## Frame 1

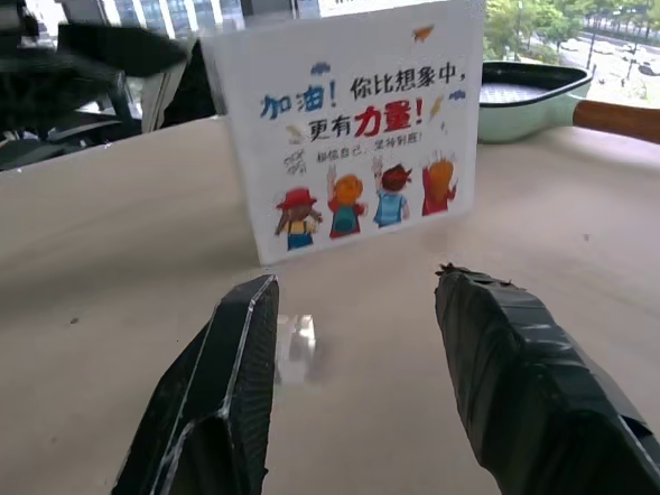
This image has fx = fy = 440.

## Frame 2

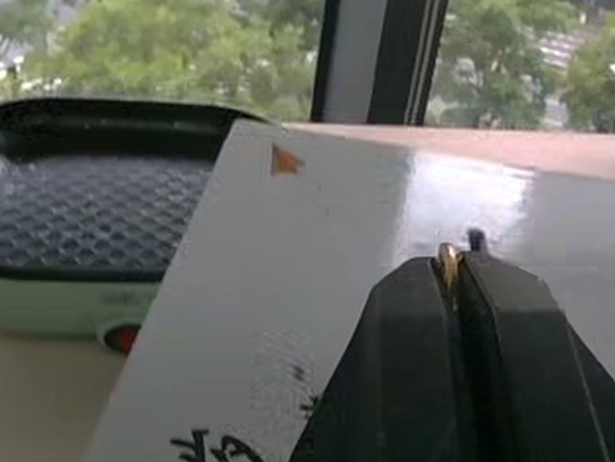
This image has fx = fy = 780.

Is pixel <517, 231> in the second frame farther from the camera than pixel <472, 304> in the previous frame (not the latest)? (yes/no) yes
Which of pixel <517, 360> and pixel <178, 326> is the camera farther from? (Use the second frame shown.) pixel <178, 326>
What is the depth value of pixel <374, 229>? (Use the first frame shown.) 30.9 centimetres
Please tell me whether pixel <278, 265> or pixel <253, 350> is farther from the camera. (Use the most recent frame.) pixel <278, 265>
